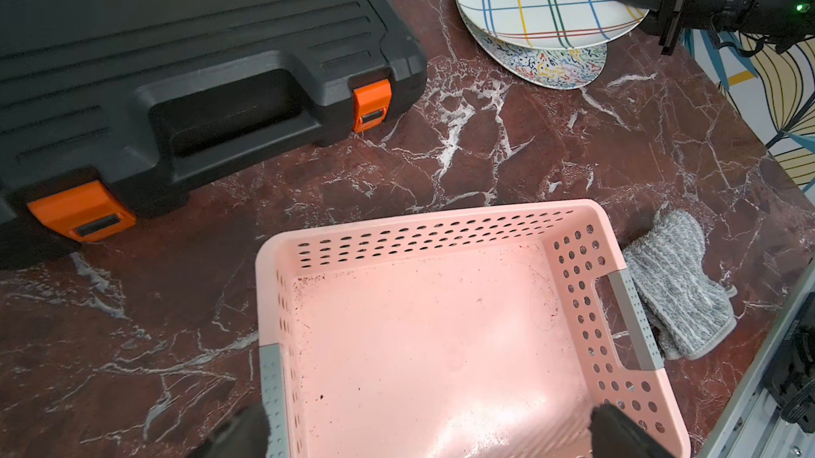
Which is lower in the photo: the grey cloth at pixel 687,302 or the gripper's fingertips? The gripper's fingertips are lower in the photo.
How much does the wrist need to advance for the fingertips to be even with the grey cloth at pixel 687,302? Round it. Roughly 24 cm ahead of the tips.
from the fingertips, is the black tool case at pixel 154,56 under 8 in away Nope.
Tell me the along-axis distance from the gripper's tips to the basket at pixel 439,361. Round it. Estimated 16 cm.
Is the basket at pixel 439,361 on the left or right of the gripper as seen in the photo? Right, no doubt.
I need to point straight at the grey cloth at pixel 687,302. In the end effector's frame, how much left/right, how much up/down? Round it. It's 29 cm right and 15 cm down in the gripper's frame.
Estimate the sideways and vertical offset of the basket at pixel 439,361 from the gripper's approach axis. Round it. Aligning the claw with the basket at pixel 439,361 in the gripper's own frame takes 1 cm right and 15 cm down.
